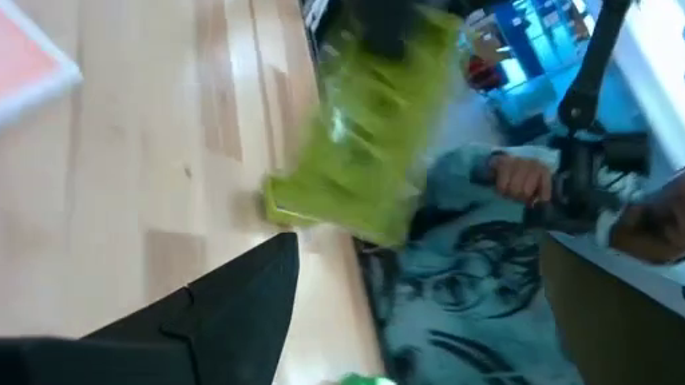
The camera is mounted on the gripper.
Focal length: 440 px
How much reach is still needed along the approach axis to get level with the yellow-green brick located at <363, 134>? 2.1 centimeters.
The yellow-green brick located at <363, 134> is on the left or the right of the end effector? Left.
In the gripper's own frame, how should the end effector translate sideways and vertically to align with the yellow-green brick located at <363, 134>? Left: 1.7 centimeters / up: 2.6 centimeters.
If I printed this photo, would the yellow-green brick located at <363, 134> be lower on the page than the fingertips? No.
